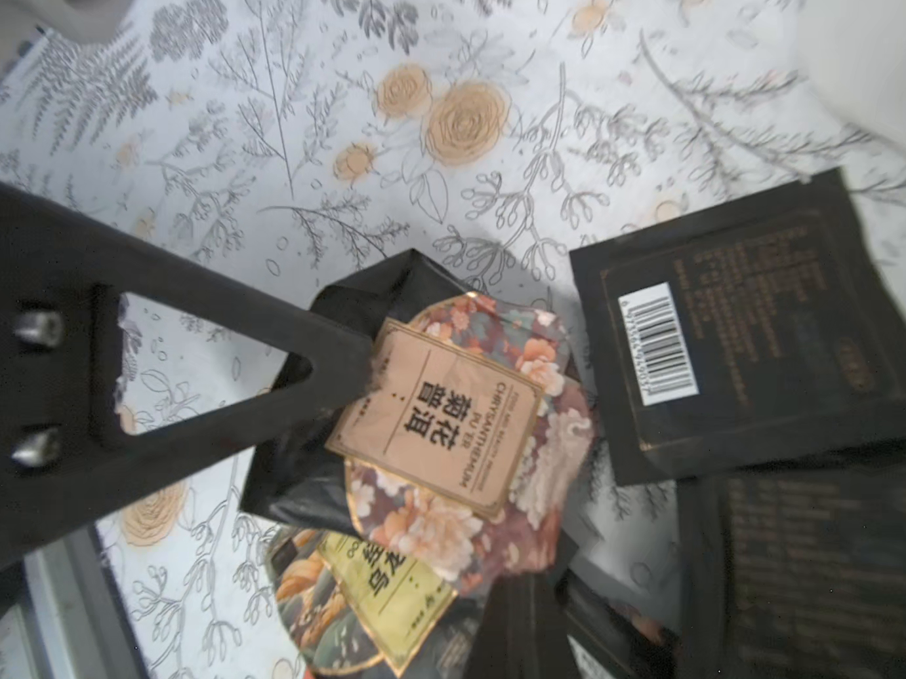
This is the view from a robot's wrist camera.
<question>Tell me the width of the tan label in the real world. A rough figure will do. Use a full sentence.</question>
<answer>The tan label has a width of 5 cm.</answer>
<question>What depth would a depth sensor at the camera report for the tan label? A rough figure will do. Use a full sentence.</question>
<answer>The distance from the camera to the tan label is 12 cm.</answer>
